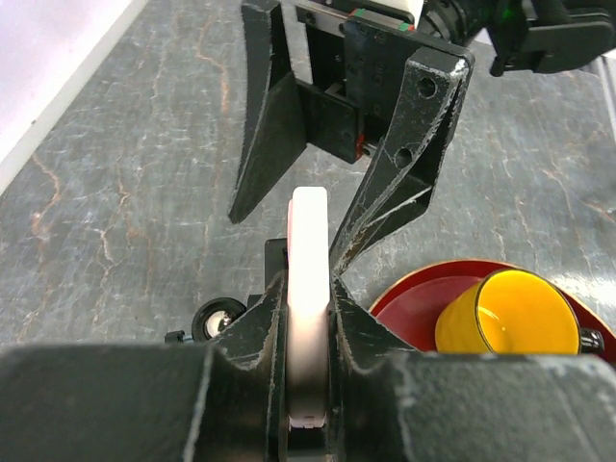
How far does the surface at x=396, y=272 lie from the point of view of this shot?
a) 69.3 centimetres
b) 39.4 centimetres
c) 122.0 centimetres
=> b)
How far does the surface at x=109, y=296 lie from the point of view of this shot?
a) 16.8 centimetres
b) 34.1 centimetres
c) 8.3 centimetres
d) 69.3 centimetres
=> b)
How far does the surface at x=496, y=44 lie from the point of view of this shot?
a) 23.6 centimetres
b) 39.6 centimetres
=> a)
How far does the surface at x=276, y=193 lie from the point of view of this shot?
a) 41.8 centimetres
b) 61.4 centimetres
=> a)
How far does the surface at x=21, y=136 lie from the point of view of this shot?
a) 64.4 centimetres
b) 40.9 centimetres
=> b)
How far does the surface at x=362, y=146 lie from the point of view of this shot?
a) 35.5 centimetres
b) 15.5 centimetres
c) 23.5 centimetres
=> c)
